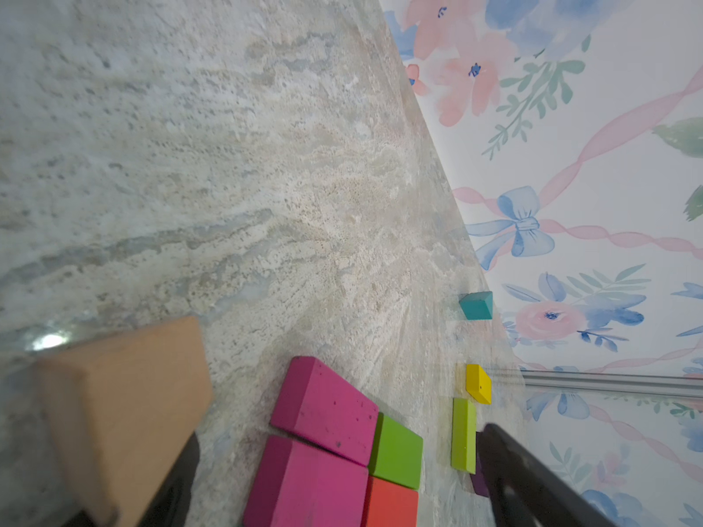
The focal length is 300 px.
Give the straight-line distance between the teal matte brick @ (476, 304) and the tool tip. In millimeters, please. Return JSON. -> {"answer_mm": 316}
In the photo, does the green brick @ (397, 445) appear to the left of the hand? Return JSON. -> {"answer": false}
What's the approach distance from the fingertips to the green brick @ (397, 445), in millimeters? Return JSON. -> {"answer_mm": 49}
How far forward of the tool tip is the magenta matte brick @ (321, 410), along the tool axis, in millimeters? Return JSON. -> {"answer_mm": 26}
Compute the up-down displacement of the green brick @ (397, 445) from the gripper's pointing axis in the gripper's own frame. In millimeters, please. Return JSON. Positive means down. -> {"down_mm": 79}
